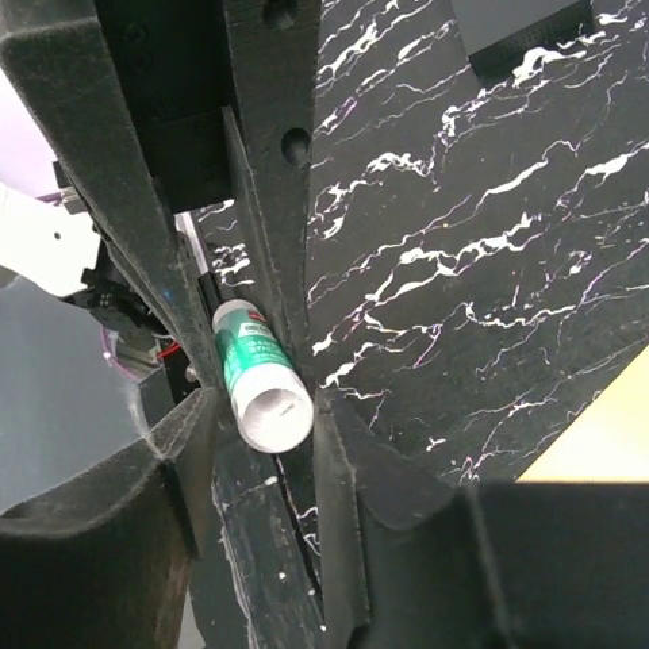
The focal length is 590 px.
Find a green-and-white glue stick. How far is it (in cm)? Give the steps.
Location: (269, 398)
Edges: (228, 384), (291, 365)
Apparent span = √((291 - 228)² + (384 - 365)²) = 66 px
Real span ≈ 1.7 cm
Distance = focal length · real span / apparent span = 590 · 1.7 / 66 = 15.2 cm
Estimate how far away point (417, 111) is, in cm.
54.5
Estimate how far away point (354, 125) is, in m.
0.582
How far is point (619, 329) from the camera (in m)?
0.398
